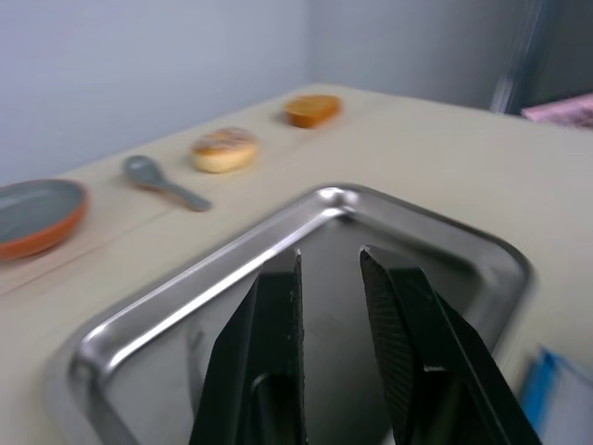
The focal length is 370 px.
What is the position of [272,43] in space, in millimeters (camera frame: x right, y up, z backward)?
(-57, 401, -815)

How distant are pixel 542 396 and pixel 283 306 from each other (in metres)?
0.220

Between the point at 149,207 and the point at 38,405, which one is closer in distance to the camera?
the point at 38,405

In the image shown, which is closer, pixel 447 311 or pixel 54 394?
pixel 447 311

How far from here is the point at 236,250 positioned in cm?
31.3

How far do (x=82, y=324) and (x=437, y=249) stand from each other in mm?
294

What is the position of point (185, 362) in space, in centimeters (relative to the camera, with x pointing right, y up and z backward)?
(-7.6, -9.6, -24.6)

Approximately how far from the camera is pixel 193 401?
0.731ft

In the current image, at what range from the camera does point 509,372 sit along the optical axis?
0.736 feet

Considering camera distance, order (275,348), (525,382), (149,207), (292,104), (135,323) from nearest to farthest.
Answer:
(275,348)
(525,382)
(135,323)
(149,207)
(292,104)

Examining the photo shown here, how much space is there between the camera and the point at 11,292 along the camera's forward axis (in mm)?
319

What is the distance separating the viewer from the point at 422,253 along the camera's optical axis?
0.324m

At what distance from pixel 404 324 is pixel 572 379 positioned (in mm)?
224

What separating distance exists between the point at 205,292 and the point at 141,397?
8.8cm

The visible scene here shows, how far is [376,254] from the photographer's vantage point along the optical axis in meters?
0.088

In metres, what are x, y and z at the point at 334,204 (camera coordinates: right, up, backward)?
(0.038, 0.018, -0.386)

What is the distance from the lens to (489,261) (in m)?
0.297

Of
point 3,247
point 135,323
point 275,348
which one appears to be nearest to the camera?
point 275,348

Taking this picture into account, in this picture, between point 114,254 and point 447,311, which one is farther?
point 114,254

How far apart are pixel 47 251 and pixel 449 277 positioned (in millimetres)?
385

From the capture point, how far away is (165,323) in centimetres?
26.9

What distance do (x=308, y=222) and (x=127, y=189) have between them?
0.254 m

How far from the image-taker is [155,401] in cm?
22.3
